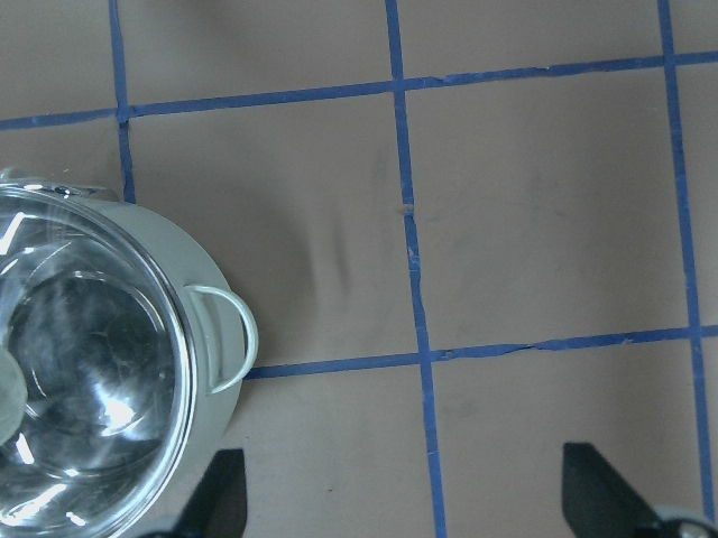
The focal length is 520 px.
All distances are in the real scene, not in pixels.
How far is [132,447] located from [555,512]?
356 mm

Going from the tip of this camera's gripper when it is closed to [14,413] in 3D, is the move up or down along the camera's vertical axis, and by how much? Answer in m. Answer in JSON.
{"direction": "down", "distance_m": 0.023}

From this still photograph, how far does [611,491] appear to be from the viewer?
11.7 cm

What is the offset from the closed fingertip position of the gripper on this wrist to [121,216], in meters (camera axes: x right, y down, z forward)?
(-0.168, -0.092, 0.180)

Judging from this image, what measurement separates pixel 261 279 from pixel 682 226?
36.5 centimetres

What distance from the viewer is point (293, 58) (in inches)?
17.70

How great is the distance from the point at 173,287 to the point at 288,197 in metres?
0.158

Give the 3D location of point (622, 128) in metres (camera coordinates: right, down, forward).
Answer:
(0.223, -0.121, 0.446)

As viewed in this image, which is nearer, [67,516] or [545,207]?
[67,516]

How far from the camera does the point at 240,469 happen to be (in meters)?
0.140

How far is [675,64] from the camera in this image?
445 millimetres

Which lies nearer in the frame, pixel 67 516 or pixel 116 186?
pixel 67 516

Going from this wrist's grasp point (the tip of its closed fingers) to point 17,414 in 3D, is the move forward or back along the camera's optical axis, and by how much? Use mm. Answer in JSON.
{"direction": "forward", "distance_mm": 131}

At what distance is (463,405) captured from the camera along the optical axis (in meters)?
0.451

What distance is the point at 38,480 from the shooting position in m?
0.387

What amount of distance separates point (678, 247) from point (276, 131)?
14.15 inches

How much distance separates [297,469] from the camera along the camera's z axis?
0.454m

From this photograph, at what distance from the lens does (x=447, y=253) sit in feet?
1.477

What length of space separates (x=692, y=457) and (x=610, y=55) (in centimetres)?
35.4

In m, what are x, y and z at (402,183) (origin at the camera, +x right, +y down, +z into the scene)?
(0.035, -0.074, 0.450)

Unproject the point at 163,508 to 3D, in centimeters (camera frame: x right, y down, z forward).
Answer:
(-17.4, 21.0, 45.7)

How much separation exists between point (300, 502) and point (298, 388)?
0.100 meters

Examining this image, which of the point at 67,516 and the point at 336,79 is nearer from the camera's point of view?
the point at 67,516

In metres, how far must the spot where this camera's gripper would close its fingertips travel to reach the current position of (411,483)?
0.321

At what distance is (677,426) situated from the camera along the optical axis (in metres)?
0.448
